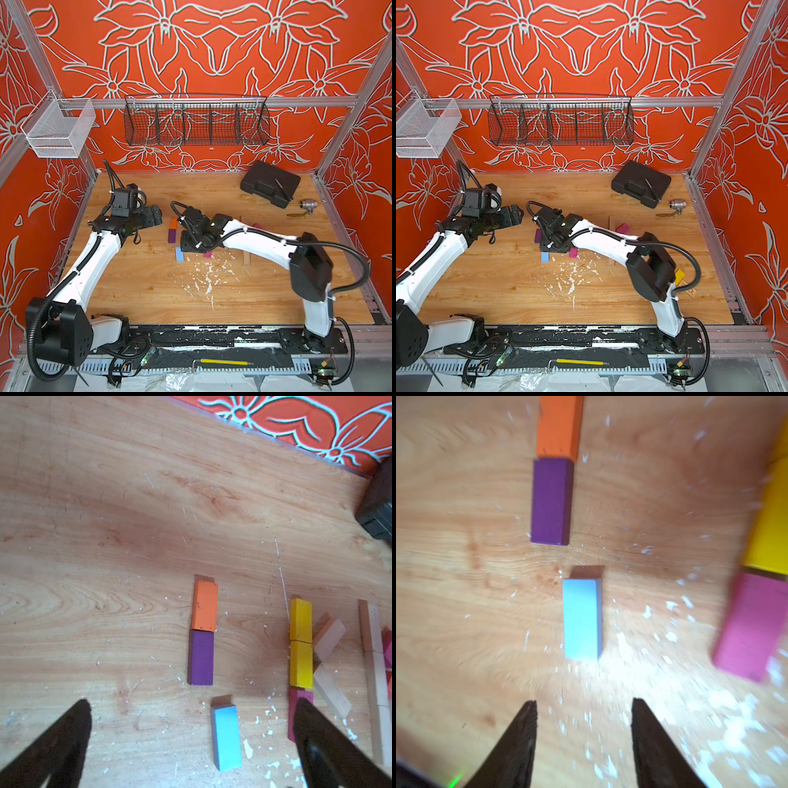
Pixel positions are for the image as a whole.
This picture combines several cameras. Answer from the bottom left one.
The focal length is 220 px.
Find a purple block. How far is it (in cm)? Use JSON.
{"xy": [201, 657], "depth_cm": 26.8}
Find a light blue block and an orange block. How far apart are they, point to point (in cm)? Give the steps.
Light blue block: at (226, 736), depth ≈ 25.4 cm
Orange block: at (205, 605), depth ≈ 28.5 cm
Offset in the image plane ≈ 14.0 cm
Depth offset = 28.5 − 25.4 = 3.1 cm
Distance = √(offset in the image plane² + depth offset²) = √(14.0² + 3.1²) = 14.3 cm
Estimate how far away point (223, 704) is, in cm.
27.6
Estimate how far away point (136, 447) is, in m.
0.324
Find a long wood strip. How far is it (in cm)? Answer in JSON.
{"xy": [376, 667], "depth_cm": 35.6}
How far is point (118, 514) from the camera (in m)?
0.290
